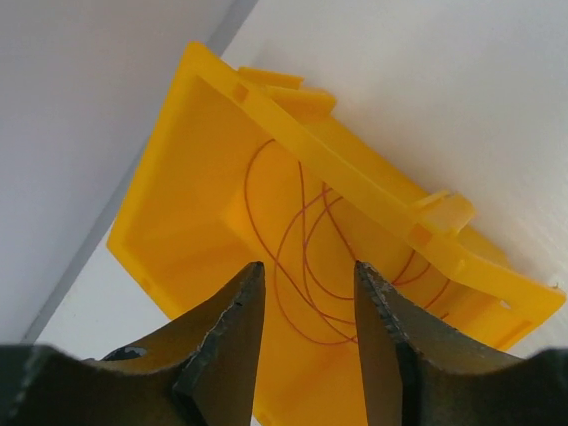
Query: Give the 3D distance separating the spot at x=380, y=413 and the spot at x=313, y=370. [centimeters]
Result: Close to 13.8 cm.
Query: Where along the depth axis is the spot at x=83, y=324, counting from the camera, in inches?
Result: It's roughly 17.4 in from the lens.
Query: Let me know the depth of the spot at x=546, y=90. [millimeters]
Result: Around 184 mm.
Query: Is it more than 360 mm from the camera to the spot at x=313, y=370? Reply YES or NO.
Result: NO
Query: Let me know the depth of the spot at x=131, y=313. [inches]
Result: I'd estimate 15.5 in.
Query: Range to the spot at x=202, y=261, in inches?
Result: Close to 10.0 in.
